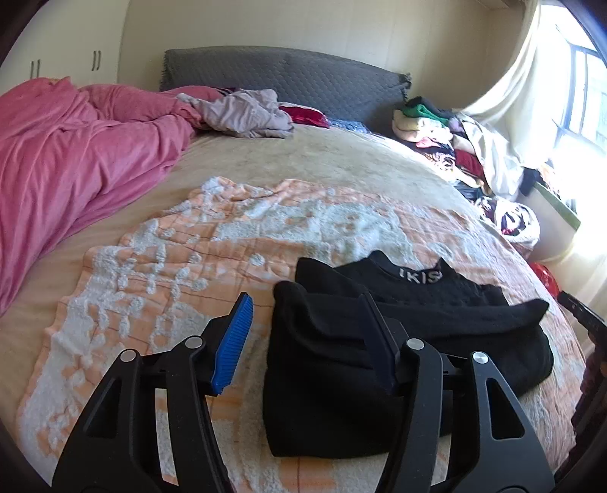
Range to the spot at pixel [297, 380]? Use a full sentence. The distance from the camera to the spot at pixel [297, 380] is 18 centimeters.
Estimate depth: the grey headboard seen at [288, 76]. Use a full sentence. The grey headboard seen at [288, 76] appears at a camera distance of 153 centimeters.
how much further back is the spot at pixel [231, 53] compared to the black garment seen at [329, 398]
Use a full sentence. Seen from the camera, the spot at pixel [231, 53] lies further off than the black garment seen at [329, 398] by about 123 centimeters.
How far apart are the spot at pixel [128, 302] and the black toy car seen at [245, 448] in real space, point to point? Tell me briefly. This photo doesn't show any black toy car.
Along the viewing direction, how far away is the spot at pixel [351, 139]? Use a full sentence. Measured from the camera, the spot at pixel [351, 139] is 124 centimeters away.
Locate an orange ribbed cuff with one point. I can't find the orange ribbed cuff in this picture.
